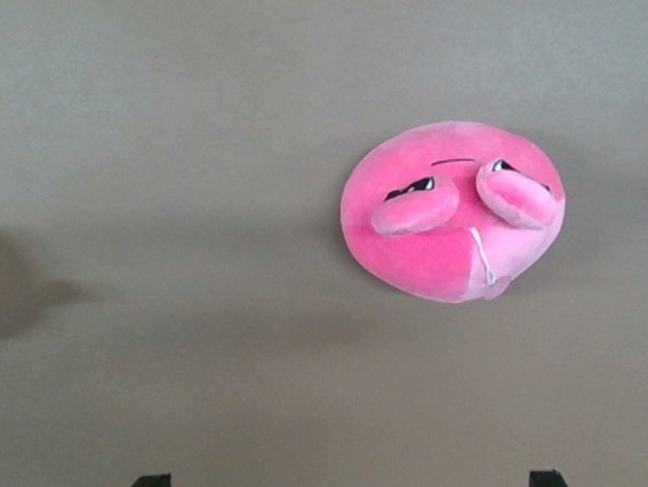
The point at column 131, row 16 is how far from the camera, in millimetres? 607 mm from the camera.
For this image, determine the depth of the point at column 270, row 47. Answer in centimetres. 59 cm.
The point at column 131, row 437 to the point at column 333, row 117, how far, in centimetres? The distance is about 42 cm.
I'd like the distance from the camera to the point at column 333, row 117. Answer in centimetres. It's 59 cm away.
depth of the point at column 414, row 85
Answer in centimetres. 57 cm.
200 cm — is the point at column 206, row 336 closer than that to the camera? Yes.
